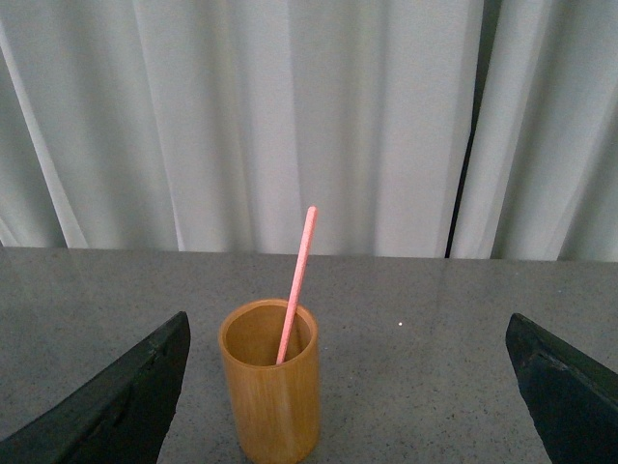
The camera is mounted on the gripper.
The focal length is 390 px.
Estimate the sideways and vertical offset of the holder at pixel column 271, row 386 from the gripper's line of sight. Report lengths in cm. Just the number. Count right and down as positive. Answer: [-3.7, 17.2]
The chopstick at pixel column 294, row 285 sideways from the fingers: how far (cm)? Just the number. Positive means right. Answer: -2.1
remaining fingertip advance to the chopstick at pixel column 294, row 285 (cm)? Just the number. Answer: 18.9
Find the distance between the holder at pixel column 271, row 386 and the camera. Report lengths in cm. Just the number. Answer: 28.8
